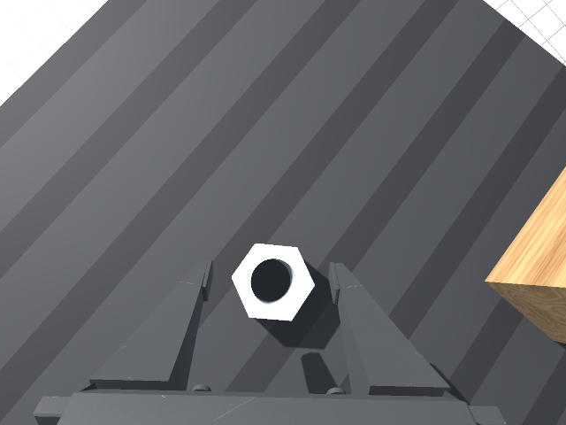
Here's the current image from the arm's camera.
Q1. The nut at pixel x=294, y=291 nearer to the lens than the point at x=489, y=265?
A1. yes

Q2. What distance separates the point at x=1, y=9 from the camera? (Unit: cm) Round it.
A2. about 22 centimetres

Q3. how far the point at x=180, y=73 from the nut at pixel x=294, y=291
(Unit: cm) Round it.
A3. about 15 centimetres

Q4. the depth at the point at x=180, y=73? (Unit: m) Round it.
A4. about 0.23 metres

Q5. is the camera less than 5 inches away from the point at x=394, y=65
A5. no

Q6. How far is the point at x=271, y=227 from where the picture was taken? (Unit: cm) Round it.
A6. about 22 centimetres

